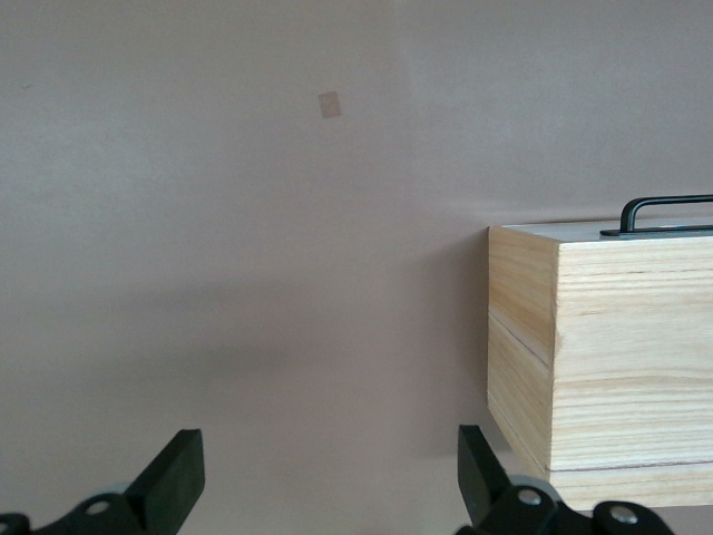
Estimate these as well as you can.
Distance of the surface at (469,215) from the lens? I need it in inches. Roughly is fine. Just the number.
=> 22
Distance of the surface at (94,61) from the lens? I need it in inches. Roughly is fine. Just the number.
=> 20
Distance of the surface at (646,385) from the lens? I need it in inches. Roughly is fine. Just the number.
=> 15
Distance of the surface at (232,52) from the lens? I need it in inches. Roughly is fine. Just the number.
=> 20
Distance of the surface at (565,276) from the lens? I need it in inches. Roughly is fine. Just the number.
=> 14
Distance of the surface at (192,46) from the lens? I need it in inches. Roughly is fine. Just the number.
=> 20
